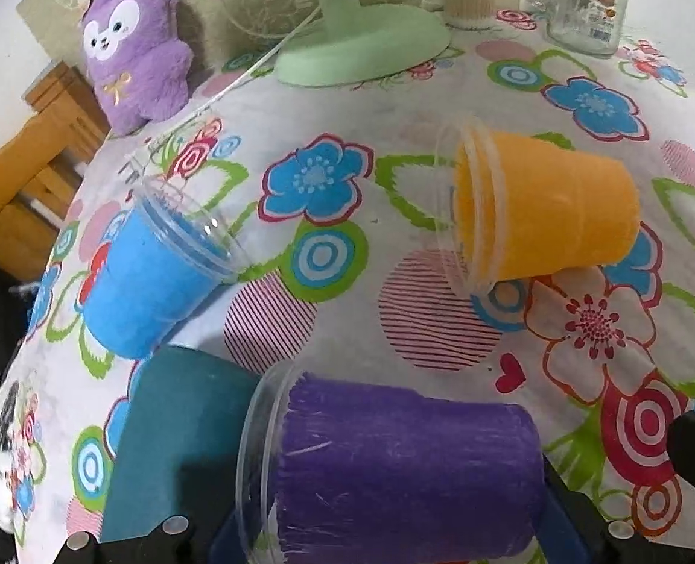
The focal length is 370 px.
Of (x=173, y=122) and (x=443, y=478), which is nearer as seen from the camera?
(x=443, y=478)

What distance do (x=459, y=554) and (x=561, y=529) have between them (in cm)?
3.1

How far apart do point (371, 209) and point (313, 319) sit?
0.235 feet

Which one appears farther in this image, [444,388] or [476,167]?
[444,388]

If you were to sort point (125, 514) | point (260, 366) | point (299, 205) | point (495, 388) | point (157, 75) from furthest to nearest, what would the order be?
point (157, 75) → point (299, 205) → point (260, 366) → point (495, 388) → point (125, 514)

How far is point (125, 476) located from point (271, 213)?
0.167 meters

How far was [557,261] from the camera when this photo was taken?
131 millimetres

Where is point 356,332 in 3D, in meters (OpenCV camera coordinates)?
(0.004, 0.024, 0.173)

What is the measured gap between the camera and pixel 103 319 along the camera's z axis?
6.42 inches

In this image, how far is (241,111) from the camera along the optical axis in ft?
1.020

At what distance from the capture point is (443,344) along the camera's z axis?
0.159 metres

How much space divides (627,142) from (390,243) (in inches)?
7.48

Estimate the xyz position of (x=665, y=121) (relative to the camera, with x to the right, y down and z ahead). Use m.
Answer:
(0.247, -0.151, 0.199)

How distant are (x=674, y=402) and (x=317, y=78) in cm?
34.6

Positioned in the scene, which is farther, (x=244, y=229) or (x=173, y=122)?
(x=173, y=122)

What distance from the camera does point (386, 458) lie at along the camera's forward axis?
0.270 feet

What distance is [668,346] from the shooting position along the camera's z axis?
0.128m

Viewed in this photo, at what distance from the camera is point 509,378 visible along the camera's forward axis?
0.144 meters

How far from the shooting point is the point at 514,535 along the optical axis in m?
0.075

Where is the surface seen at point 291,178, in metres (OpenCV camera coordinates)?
(-0.038, -0.070, 0.240)

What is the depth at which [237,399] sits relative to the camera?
12.9 centimetres

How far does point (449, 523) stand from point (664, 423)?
123 millimetres

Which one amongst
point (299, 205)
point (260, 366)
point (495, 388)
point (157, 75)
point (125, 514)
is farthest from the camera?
point (157, 75)
